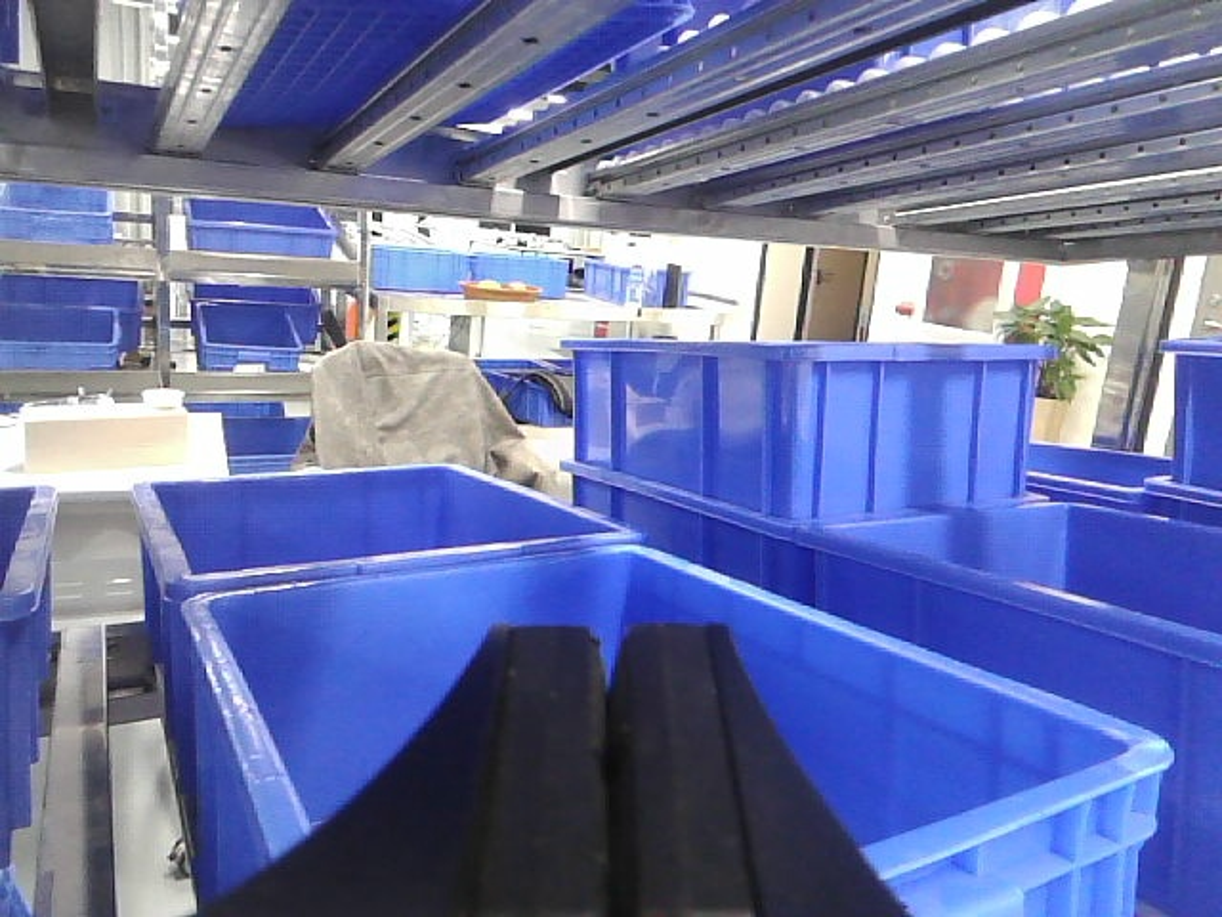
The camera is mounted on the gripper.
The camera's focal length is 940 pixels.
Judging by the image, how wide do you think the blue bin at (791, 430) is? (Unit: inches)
roughly 6.0 inches
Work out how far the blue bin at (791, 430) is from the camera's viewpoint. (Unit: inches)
roughly 32.0 inches
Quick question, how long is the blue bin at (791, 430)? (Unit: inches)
roughly 19.5 inches
